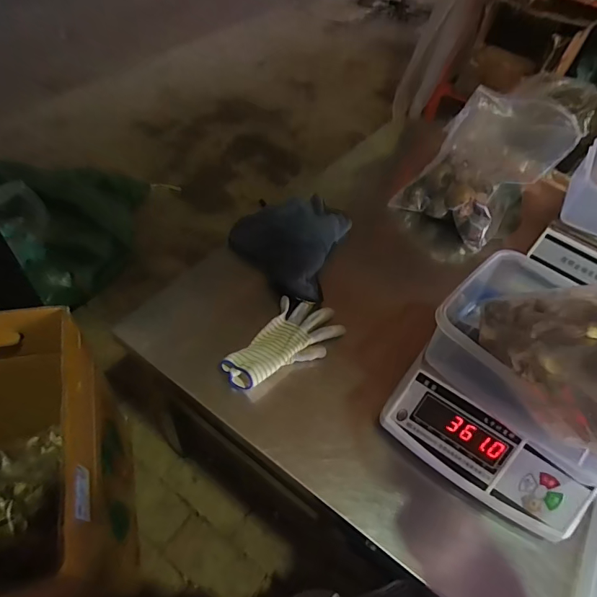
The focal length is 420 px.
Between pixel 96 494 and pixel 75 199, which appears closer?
pixel 96 494

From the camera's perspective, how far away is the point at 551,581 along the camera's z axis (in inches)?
19.92

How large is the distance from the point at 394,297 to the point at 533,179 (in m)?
0.461

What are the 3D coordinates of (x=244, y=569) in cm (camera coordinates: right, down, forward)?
(-13.1, 65.8, 95.1)

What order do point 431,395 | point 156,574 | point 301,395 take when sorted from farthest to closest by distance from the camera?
point 156,574 → point 301,395 → point 431,395

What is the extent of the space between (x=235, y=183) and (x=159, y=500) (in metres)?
1.285

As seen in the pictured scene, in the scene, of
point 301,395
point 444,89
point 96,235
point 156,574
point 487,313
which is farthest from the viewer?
point 444,89

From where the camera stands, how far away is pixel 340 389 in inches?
25.87

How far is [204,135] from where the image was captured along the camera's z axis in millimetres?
2034

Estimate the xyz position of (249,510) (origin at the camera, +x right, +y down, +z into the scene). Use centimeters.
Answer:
(-13.0, 56.2, 105.6)

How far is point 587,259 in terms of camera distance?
80.9cm

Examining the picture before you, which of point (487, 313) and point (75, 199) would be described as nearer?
point (487, 313)

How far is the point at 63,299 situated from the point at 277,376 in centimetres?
97.2

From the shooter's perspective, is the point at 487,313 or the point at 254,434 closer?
the point at 487,313

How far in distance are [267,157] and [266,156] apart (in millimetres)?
17

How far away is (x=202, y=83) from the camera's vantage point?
2314 millimetres

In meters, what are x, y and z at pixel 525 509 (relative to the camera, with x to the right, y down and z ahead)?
(0.292, 0.273, 0.522)

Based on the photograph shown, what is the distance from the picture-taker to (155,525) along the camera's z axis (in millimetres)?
963

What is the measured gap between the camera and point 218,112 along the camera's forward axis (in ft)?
7.156

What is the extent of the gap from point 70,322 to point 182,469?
0.564 metres

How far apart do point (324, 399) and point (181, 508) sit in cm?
62.5

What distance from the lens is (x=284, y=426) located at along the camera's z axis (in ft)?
1.975

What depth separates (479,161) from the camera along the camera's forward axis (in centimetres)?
99.5
